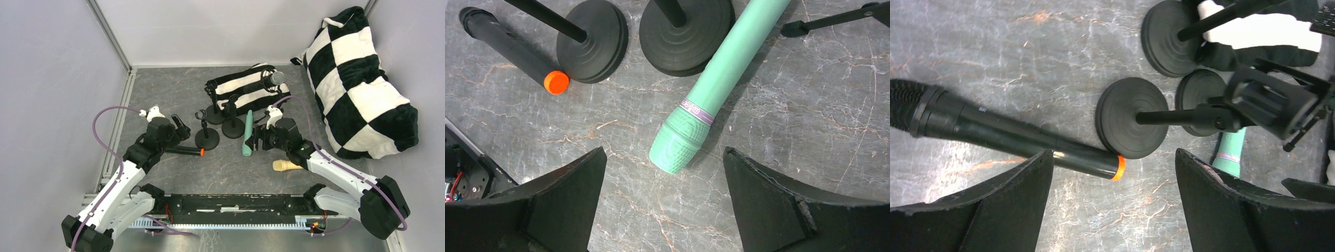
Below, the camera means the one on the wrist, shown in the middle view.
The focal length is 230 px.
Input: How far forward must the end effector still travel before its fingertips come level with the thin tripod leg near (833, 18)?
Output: 3.7 in
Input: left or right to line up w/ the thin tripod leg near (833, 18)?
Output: right
